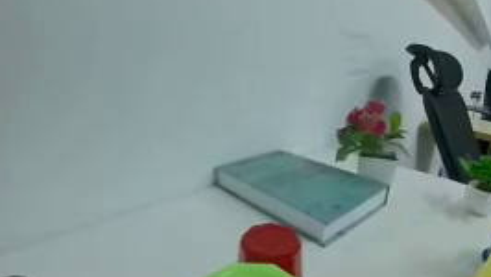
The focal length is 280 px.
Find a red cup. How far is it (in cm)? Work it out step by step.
Pixel: (270, 242)
Edge pixels: (243, 237), (299, 254)
Apparent size = √((299 − 243)² + (254 − 237)²) = 59 px
Physical size ≈ 4.6 cm
Distance from the camera = focal length × physical size ÷ apparent size = 280 × 4.6 ÷ 59 = 21.8 cm
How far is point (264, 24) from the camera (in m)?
0.492
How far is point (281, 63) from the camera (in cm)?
54.6
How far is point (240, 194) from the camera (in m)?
0.449
